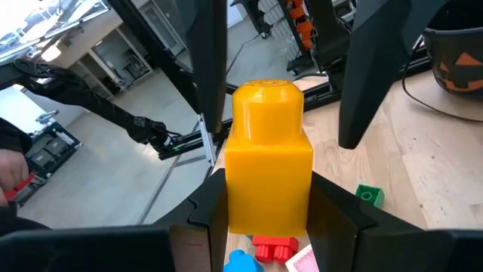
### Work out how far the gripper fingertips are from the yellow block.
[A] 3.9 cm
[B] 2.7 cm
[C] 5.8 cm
B

